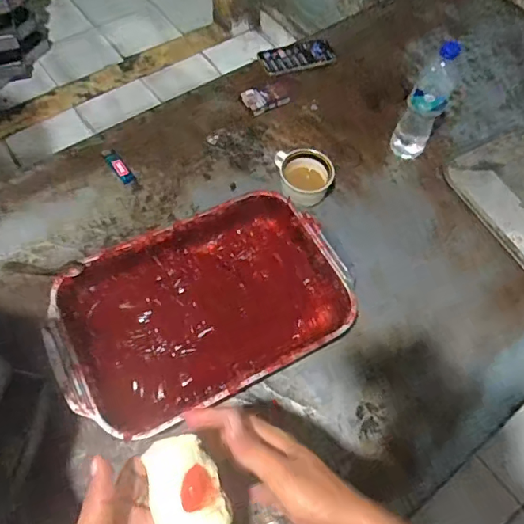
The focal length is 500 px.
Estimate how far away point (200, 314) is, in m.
0.706
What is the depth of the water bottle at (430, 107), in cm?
86.6
